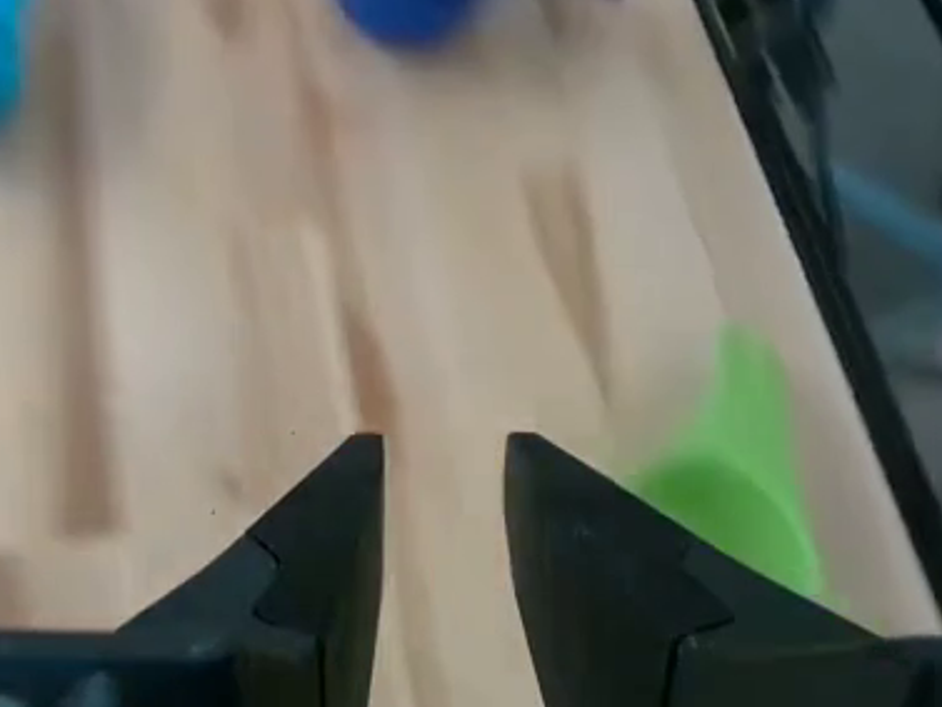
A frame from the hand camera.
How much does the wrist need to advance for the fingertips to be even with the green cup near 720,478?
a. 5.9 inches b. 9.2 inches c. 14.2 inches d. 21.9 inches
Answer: a
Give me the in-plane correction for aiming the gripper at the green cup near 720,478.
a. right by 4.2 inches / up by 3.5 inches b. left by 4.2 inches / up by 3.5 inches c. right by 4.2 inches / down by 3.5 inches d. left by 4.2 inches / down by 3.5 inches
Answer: c
